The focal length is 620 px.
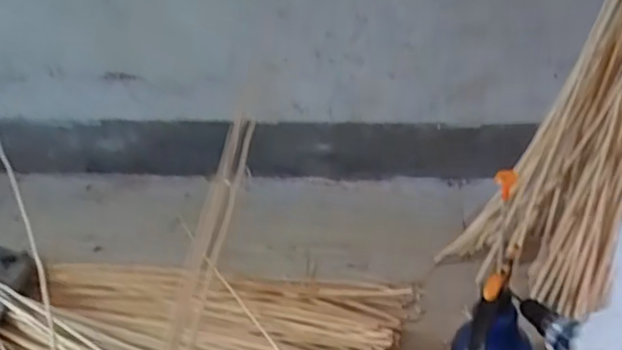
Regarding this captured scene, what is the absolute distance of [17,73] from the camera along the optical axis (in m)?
1.525

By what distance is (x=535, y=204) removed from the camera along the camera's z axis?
4.258 ft

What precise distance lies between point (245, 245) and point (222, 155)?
0.306 m

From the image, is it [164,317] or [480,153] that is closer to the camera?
[164,317]

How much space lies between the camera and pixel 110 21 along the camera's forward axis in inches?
59.35

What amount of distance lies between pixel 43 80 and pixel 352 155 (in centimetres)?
77.9

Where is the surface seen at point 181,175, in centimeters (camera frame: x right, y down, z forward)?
(-33.1, 0.2, 164.4)

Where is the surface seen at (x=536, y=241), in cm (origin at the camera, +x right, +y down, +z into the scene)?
(49.3, 14.6, 132.4)

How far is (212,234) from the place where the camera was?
1406 millimetres

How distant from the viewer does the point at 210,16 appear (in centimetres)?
148.0

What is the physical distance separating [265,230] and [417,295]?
0.374 metres

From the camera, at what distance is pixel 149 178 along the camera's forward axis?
1.640 meters

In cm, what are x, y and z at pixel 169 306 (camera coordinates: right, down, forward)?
(-27.0, 25.3, 122.2)

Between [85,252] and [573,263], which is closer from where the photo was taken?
[573,263]

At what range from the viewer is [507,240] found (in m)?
1.359

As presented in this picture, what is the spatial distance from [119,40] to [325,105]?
51.6 cm

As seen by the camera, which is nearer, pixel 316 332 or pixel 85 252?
pixel 316 332

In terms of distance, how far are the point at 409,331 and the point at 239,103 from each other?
2.205 feet

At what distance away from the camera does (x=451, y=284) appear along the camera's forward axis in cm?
131.6

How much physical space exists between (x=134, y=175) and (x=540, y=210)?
3.314 ft

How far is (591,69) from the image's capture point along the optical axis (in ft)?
3.961

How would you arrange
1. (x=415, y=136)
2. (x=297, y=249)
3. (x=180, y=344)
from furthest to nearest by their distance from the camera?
(x=415, y=136) > (x=297, y=249) > (x=180, y=344)

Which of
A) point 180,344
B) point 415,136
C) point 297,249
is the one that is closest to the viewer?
point 180,344
